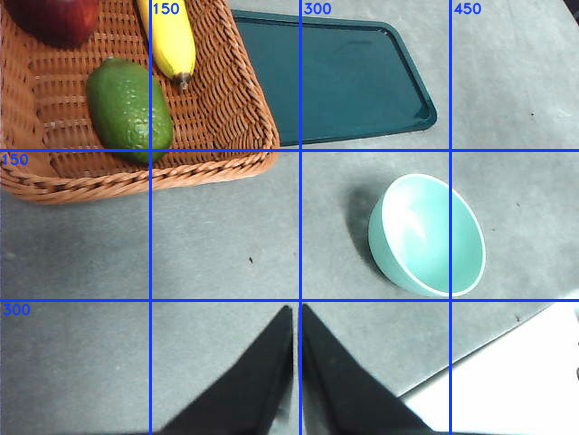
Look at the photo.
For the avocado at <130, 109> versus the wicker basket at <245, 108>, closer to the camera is the avocado.
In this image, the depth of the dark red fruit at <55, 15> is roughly 30.0 centimetres.
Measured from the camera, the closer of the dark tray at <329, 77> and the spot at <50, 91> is the spot at <50, 91>.
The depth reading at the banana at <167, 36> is 34.4 centimetres.
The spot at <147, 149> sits 29.3 centimetres from the camera.
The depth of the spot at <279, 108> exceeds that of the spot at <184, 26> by 7.3 centimetres.
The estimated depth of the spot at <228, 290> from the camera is 33.4 centimetres.
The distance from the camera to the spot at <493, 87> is 63.8 centimetres.
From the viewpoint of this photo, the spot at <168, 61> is 34.2 centimetres away.
